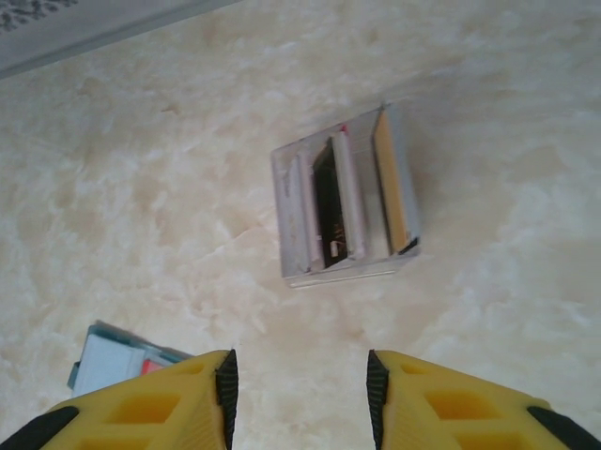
Depth to the surface at [487, 107], please.
=> Around 0.280 m
Let me know the depth of the surface at [213, 378].
=> Around 0.074 m
If you measured straight from the surface at [213, 378] to the surface at [202, 76] with a ruler, what would you get?
=> Around 0.392 m
Which of these two is further from the camera: the surface at [91, 97], the surface at [202, 76]?
=> The surface at [91, 97]
